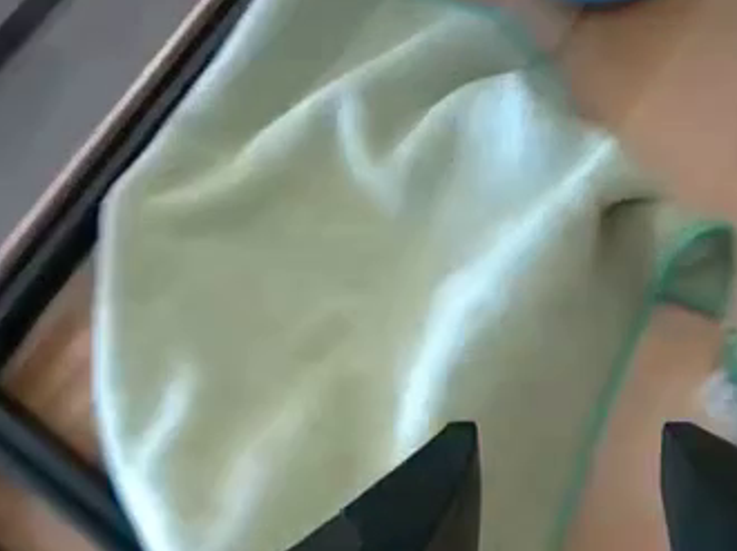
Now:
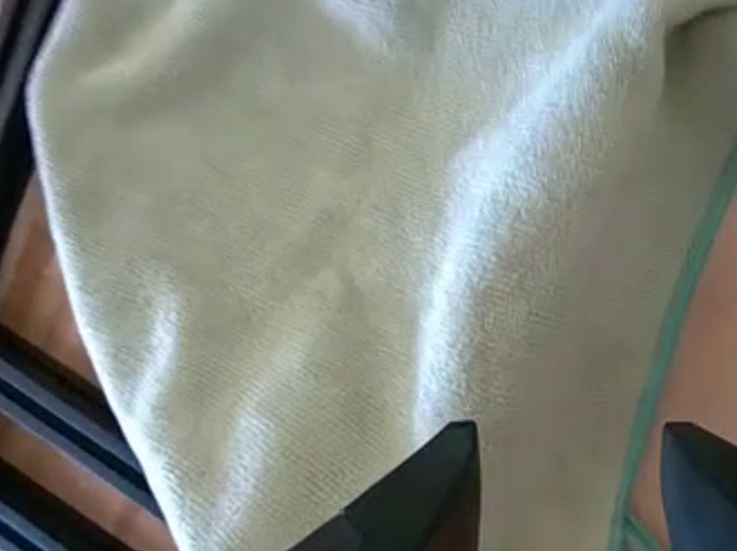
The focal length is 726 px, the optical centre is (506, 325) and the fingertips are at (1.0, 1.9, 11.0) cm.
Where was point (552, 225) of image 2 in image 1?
[511, 330]
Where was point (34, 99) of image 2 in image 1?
[109, 209]
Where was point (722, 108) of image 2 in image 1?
[634, 266]
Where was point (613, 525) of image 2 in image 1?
out of view
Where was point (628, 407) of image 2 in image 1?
[556, 487]
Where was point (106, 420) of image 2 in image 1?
[95, 477]
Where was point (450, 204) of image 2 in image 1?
[430, 317]
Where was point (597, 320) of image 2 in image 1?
[540, 408]
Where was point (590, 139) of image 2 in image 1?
[544, 273]
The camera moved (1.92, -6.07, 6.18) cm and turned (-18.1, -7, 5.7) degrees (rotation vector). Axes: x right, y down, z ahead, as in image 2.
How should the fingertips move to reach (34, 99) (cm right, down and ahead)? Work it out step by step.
In image 1: (109, 209)
Lens distortion: small
Corrected for the turn = (109, 209) rotated by (18.1, 7, -5.7) degrees = (165, 7)
Parallax in x = 165 - 34 = 131 px
Pixels from centre = 165 - 506 = -341 px
Depth = (focal length · move right - pixels from centre · move ahead) / parallax = (726 · 1.92 - (-341) · 6.18) / 131 = (1393.92 - (-2107.38)) / 131 = 3501.3 / 131 = 26.7 cm
Right of the camera ≈ -17.6 cm
Down from the camera ≈ -8.5 cm
Offset = (right, down, depth) - fingertips = (-17.6, -8.5, 26.7) - (1.0, 1.9, 11.0) = (-18.6, -10.4, 15.7) cm
If I closed now, would that point be between the fingertips? no
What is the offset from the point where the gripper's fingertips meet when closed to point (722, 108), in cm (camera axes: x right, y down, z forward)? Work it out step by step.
In image 1: (634, 266)
Lens distortion: small
Corrected for the turn = (634, 266) rotated by (18.1, 7, -5.7) degrees = (724, -4)
Parallax in y = -4 - 108 = -112 px
Pixels from centre = -4 - 325 = -329 px
Depth = (focal length · move down - pixels from centre · move ahead) / parallax = (726 · (-6.07) - (-329) · 6.18) / (-112) = (-4406.82 - (-2033.22)) / (-112) = -2373.6 / (-112) = 21.2 cm
Right of the camera = (x - centre x) · depth / focal length = (722 - 506) · 21.2 / 726 = 6.3 cm
Down from the camera = (y - centre y) · depth / focal length = (108 - 325) · 21.2 / 726 = -6.3 cm
Offset = (right, down, depth) - fingertips = (6.3, -6.3, 21.2) - (1.0, 1.9, 11.0) = (5.3, -8.2, 10.2) cm
If I closed now, would that point be between the fingertips? no
